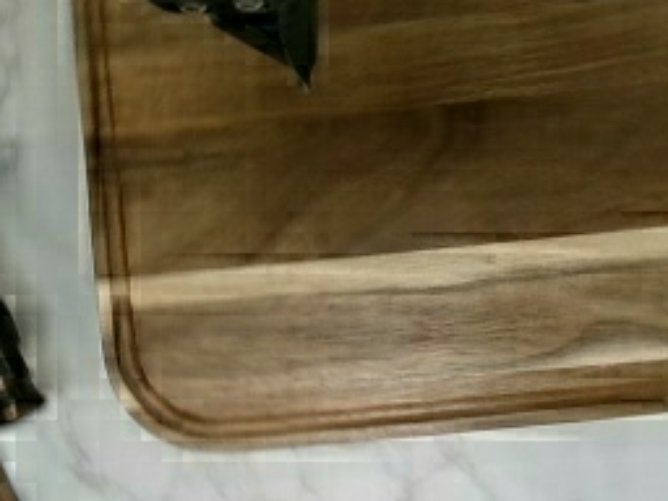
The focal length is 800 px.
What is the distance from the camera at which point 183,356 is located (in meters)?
0.395

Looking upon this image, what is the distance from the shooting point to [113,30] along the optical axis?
1.344ft

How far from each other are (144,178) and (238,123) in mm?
54

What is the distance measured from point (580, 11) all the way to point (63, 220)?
285 mm

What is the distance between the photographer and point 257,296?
0.397 meters

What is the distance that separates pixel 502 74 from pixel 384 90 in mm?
60

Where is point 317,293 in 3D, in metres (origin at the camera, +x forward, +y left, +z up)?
(0.397, 0.008, -0.021)

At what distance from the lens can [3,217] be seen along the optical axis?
0.414m

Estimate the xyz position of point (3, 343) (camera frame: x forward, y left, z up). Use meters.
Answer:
(0.329, 0.133, -0.037)

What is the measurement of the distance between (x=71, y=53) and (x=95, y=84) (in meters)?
0.028

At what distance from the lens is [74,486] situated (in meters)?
0.404

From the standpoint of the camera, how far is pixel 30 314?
41.0 centimetres

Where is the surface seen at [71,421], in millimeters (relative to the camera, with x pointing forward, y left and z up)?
(406, 131, -85)

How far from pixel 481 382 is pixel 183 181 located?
0.585 ft

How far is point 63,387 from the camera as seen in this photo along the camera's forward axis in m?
0.407

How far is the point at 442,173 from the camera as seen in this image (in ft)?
1.322

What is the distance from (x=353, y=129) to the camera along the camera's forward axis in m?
0.405

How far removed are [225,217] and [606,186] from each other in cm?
19.1
